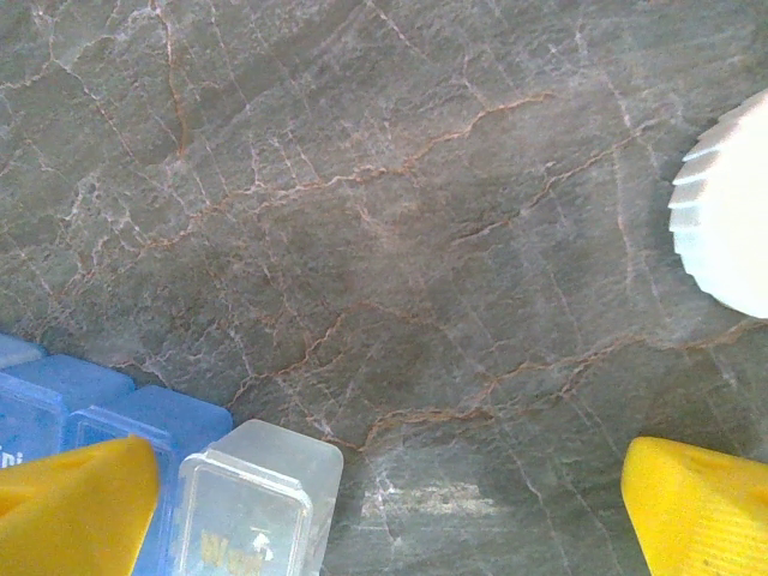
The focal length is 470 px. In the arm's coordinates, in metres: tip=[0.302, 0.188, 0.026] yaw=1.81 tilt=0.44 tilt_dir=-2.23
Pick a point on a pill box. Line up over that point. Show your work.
Pill box: pixel (132, 414)
Spot straight below the gripper: (405, 436)
Error right in the image: about -0.054 m
Error up in the image: about 0.006 m
Image right, in the arm's axes = (cos(yaw), sin(yaw)) = (cos(1.81), sin(1.81)) = (-0.237, 0.972)
Image up, in the arm's axes = (-sin(yaw), cos(yaw)) = (-0.972, -0.237)
Move = error right * image right + error up * image up = -0.054 * (-0.237, 0.972) + 0.006 * (-0.972, -0.237) = (0.007, -0.054) m
New position = tip + move = (0.302, 0.188) + (0.007, -0.054) = (0.309, 0.134) m
Length of the move = sqrt(0.007^2 + (-0.054)^2) = 0.054 m
Lined up before the move (within 0.02 m)? 0.054 >= 0.02, so no
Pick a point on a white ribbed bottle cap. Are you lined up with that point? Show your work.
White ribbed bottle cap: pixel (731, 216)
Spot straight below the gripper: (405, 436)
Error right in the image: about 0.055 m
Error up in the image: about 0.047 m
Image right, in the arm's axes = (cos(yaw), sin(yaw)) = (cos(1.81), sin(1.81)) = (-0.237, 0.972)
Image up, in the arm's axes = (-sin(yaw), cos(yaw)) = (-0.972, -0.237)
Move = error right * image right + error up * image up = 0.055 * (-0.237, 0.972) + 0.047 * (-0.972, -0.237) = (-0.059, 0.042) m
New position = tip + move = (0.302, 0.188) + (-0.059, 0.042) = (0.243, 0.230) m
Length of the move = sqrt((-0.059)^2 + 0.042^2) = 0.072 m
Lined up (within 0.02 m)? 0.072 >= 0.02, so no
